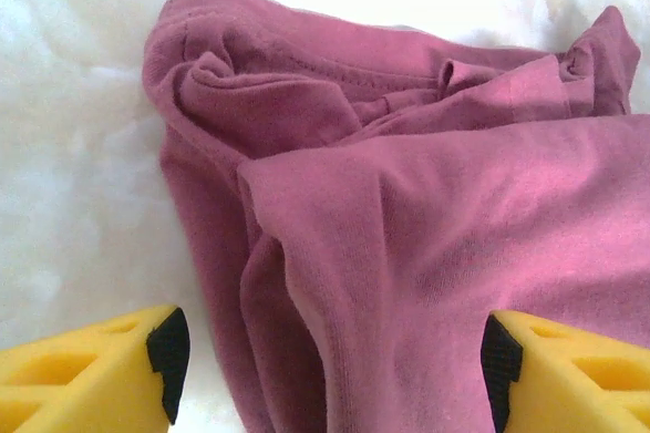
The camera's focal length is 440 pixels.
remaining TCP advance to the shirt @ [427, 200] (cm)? 2.3
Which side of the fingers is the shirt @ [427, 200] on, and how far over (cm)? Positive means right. 2.3
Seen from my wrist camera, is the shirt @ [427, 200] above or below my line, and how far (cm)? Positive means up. 1.9
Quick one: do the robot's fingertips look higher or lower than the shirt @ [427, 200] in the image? lower
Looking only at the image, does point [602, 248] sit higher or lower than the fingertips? higher
